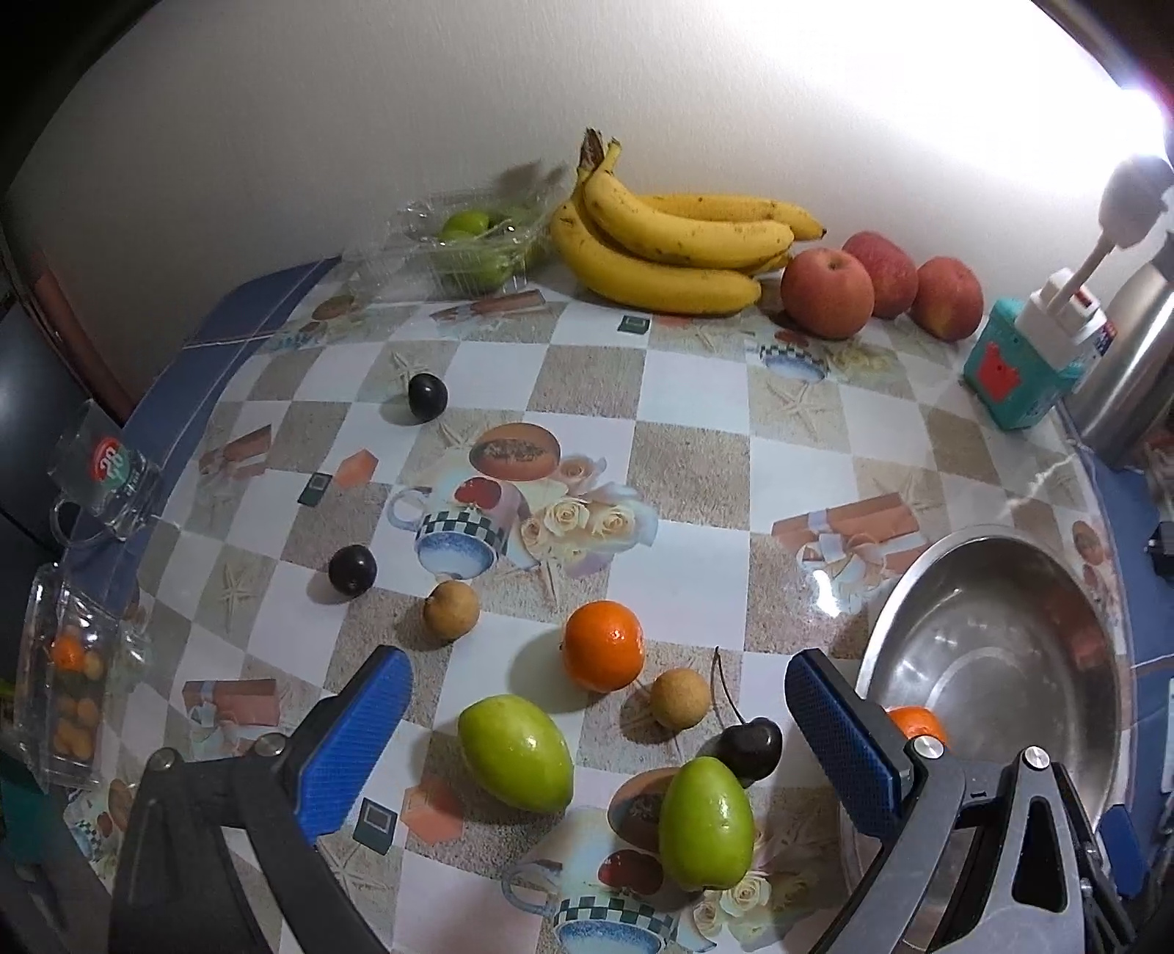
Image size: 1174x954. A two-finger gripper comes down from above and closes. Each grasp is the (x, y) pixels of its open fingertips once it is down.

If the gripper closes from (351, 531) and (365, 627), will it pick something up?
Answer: Yes

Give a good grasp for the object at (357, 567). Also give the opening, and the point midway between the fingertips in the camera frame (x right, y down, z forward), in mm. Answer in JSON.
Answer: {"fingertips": [[334, 613], [386, 539]], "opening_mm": 50, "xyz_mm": [-124, 31, 213]}

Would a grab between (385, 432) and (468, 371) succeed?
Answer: Yes

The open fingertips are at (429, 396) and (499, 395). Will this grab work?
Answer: No

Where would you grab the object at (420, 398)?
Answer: [[399, 421], [464, 388]]

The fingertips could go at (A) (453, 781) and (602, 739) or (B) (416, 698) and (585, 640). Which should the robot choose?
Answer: A

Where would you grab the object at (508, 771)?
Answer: [[458, 775], [594, 735]]

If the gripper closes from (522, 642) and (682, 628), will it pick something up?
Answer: Yes

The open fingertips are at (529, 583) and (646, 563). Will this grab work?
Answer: No

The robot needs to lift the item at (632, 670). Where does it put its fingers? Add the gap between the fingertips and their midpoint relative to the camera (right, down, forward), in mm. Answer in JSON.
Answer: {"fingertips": [[540, 665], [666, 641]], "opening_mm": 55, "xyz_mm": [4, 58, 186]}

